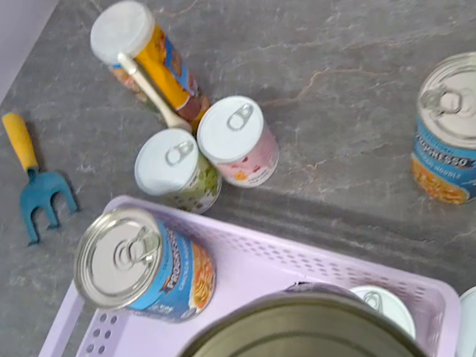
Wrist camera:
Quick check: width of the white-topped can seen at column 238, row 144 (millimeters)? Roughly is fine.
The width of the white-topped can seen at column 238, row 144 is 70 mm.
